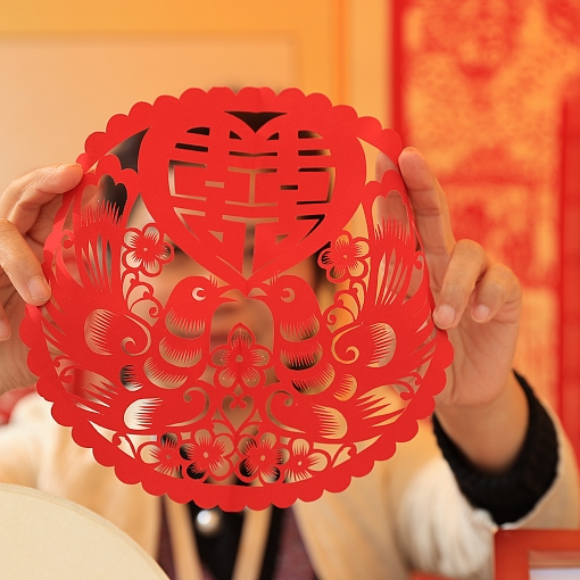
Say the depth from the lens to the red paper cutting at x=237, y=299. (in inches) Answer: 25.2 in
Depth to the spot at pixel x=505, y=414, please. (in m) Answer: 0.766 m
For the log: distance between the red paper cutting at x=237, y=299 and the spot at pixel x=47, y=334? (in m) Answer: 0.123 m
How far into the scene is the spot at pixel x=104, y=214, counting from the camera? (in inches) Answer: 24.4 in
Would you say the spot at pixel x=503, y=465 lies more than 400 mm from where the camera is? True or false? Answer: True
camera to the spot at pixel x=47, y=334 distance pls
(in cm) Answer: 61.4 cm
